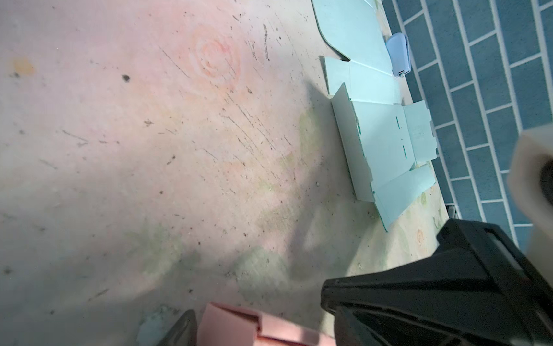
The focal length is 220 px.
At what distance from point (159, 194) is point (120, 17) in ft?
0.271

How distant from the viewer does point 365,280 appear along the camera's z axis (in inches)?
4.85

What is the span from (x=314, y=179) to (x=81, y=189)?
0.152 m

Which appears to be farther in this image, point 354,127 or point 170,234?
point 354,127

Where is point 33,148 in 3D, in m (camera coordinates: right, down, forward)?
(-0.088, -0.009, 0.075)

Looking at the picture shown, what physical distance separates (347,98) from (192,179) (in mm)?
148

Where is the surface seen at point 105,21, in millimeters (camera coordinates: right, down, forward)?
(-79, -65, 102)

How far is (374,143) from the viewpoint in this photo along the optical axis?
29.3cm

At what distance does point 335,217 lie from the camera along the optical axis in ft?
0.651

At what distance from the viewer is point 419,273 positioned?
0.117 meters

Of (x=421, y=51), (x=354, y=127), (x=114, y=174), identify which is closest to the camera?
(x=114, y=174)

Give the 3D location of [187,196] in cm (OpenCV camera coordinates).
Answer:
(-4.6, 1.2, 11.0)

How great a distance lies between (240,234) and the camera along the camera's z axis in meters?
0.126

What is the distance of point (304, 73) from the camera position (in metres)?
0.209

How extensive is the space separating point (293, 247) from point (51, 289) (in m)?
0.125

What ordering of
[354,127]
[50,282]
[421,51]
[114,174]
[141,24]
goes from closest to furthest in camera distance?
[50,282], [114,174], [141,24], [354,127], [421,51]

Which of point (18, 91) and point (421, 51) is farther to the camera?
point (421, 51)

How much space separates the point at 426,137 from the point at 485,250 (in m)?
0.334

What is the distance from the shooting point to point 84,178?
8.3cm

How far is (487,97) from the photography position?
47.1 cm

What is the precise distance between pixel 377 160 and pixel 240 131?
8.33 inches

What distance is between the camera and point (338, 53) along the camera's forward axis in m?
0.269

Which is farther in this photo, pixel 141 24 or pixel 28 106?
pixel 141 24
